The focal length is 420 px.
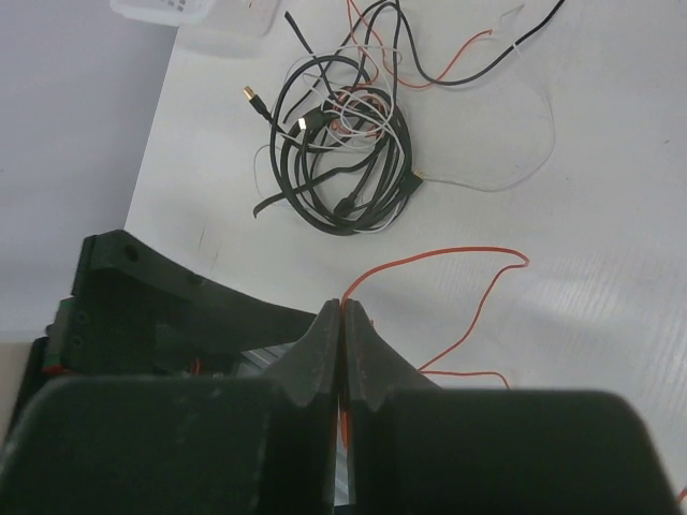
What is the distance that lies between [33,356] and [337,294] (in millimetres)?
302

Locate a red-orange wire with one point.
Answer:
[451, 250]

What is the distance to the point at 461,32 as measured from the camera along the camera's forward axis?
0.38 meters

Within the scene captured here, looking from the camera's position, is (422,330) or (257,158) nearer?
(422,330)

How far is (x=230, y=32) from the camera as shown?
1.903ft

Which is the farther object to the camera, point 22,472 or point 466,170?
point 466,170

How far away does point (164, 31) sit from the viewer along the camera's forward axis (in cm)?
70.6

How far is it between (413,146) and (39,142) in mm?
569

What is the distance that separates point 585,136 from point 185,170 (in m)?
0.51

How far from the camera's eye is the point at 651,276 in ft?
0.93

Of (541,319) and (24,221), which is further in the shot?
(24,221)

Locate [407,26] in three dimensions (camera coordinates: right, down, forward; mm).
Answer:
(62, -234, 411)

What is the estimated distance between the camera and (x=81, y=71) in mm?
632

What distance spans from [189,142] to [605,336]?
568 millimetres

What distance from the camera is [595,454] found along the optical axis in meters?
0.03

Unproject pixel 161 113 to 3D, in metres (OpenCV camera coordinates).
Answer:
(-0.292, -0.239, 0.664)

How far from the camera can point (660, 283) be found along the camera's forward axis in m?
0.28

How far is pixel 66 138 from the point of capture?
64.2cm
